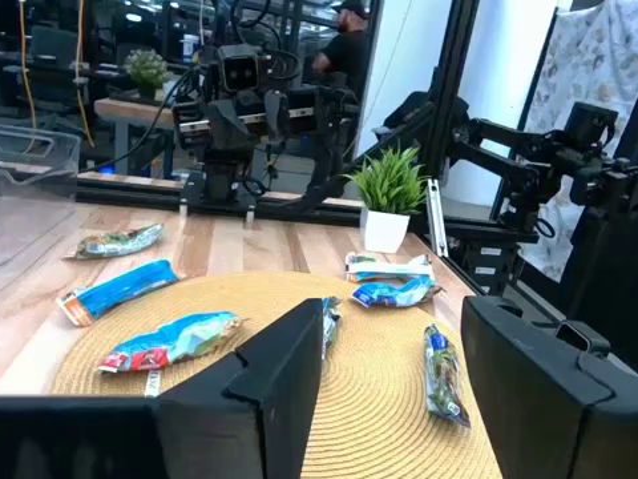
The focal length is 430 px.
offset from gripper axis to the white printed strip at <154, 377>	left by 16.9 cm / down by 15.7 cm
the white printed strip at <154, 377> camera distance	33.5 cm
